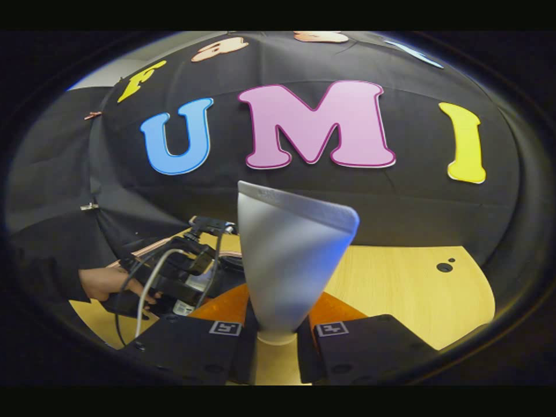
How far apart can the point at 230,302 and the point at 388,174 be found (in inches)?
18.06

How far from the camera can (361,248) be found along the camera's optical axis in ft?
1.61

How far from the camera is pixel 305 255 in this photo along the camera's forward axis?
0.194ft

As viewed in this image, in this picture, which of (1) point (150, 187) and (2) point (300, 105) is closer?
(2) point (300, 105)

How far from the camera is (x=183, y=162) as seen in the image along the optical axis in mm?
524

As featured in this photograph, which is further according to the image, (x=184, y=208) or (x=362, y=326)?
(x=184, y=208)

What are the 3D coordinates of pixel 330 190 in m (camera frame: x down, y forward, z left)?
(-0.057, 0.450, -0.140)

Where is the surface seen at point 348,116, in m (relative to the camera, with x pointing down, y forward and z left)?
(-0.257, 0.334, -0.168)

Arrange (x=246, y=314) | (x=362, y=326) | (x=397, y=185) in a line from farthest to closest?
1. (x=397, y=185)
2. (x=246, y=314)
3. (x=362, y=326)

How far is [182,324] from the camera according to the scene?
0.06 meters

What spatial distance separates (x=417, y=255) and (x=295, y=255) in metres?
0.56

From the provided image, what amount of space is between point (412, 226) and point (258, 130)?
548mm

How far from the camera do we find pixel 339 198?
45.5 cm

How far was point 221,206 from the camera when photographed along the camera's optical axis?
0.59m

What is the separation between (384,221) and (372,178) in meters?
0.15

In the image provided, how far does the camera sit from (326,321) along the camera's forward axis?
0.245ft

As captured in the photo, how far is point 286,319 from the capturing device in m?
0.07
